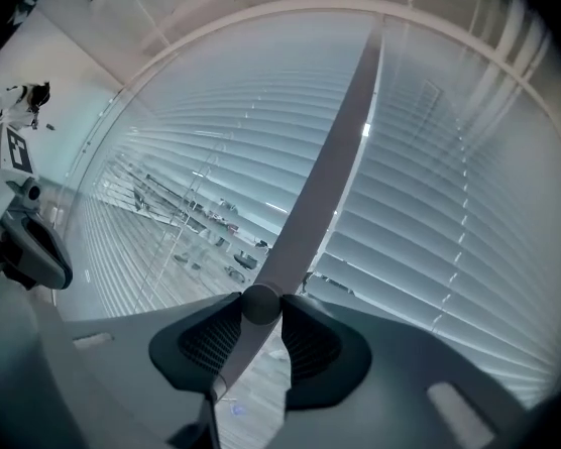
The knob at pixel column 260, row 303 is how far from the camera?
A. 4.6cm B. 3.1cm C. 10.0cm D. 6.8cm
C.
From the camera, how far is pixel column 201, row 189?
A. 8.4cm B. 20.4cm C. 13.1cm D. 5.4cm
B.
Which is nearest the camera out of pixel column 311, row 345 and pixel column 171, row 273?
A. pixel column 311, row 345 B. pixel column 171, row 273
A.
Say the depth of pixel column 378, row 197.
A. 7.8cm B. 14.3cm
B.
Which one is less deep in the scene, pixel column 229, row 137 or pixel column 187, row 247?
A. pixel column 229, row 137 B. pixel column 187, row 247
B.
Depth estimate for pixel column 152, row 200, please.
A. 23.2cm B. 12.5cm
A.
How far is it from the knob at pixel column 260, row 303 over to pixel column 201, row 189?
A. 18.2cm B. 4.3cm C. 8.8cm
A.
